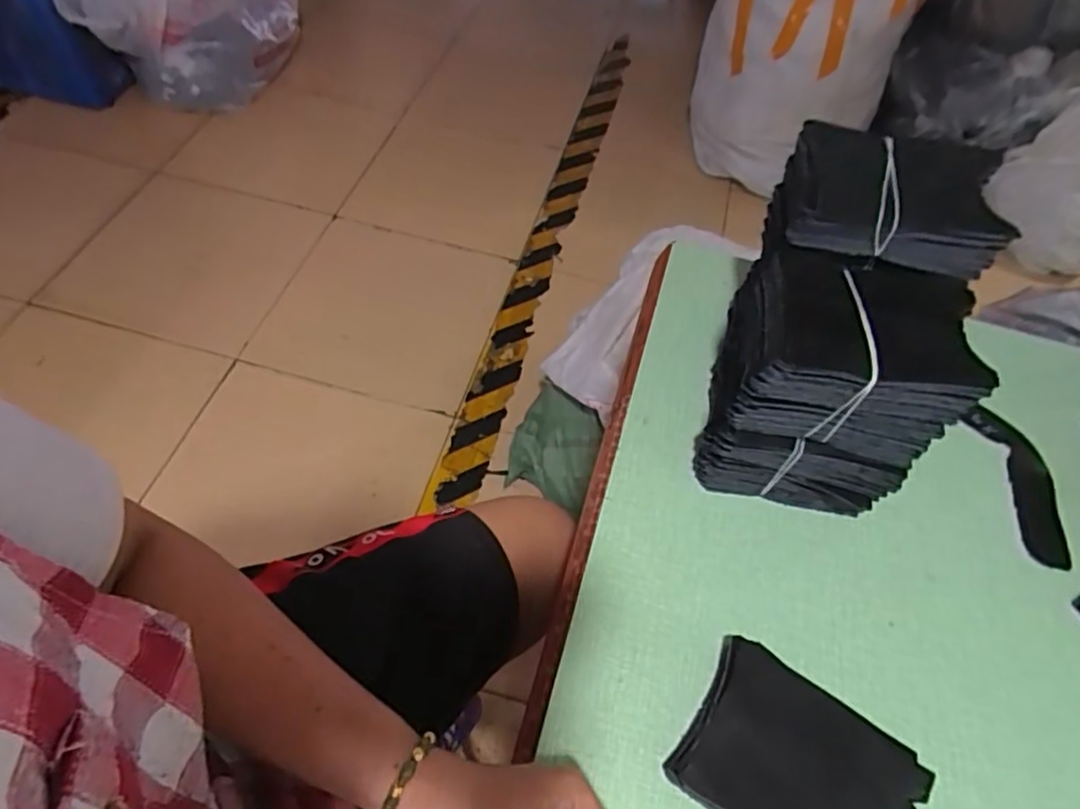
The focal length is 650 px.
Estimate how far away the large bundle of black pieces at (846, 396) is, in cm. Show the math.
Opposite edges: (721, 340), (994, 390)
Real size ≈ 19.6 cm
Size in pixels = √((994 − 721)² + (390 − 340)²) = 278 px
Distance from the camera = focal length × real size ÷ size in pixels = 650 × 19.6 ÷ 278 = 45.8 cm
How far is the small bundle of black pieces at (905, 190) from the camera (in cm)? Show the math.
Opposite edges: (773, 193), (1018, 235)
Real size ≈ 16.1 cm
Size in pixels = √((1018 − 773)² + (235 − 193)²) = 249 px
Distance from the camera = focal length × real size ÷ size in pixels = 650 × 16.1 ÷ 249 = 42.0 cm
